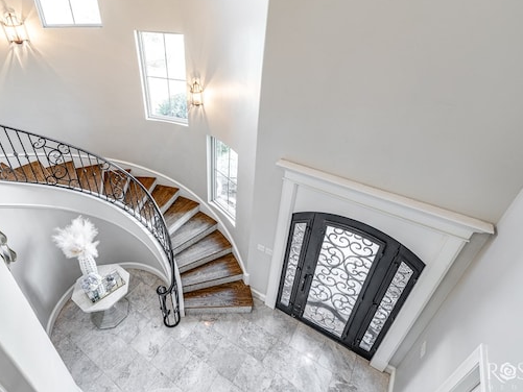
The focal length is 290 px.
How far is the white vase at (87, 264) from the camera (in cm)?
450.8
